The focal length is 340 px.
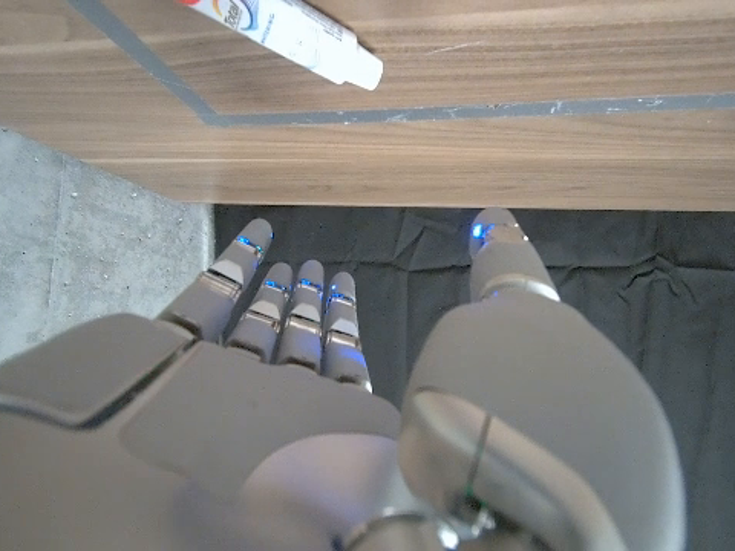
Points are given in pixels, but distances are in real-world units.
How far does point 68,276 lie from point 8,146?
137 millimetres

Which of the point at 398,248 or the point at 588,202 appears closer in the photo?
the point at 588,202

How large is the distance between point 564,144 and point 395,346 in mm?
406

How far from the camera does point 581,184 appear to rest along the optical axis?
389 millimetres

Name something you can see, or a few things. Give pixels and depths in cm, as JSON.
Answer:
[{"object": "toothpaste", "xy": [288, 35], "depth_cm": 17.0}]

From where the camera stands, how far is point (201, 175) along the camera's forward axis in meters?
0.428

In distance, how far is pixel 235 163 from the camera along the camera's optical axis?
38.1 cm

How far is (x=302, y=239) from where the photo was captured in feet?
2.055

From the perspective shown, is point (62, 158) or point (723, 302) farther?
point (723, 302)

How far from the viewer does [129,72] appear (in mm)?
235

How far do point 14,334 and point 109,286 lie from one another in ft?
0.384

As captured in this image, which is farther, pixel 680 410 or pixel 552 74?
pixel 680 410

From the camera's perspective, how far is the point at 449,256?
1.942 feet

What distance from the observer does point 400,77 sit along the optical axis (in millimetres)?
225

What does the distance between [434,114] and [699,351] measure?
59.8 centimetres

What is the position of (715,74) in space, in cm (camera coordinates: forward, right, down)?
(20.9, 20.8, -11.1)

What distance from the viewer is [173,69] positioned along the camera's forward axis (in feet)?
0.751

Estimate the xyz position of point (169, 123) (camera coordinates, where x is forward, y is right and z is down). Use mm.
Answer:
(302, -176, -125)
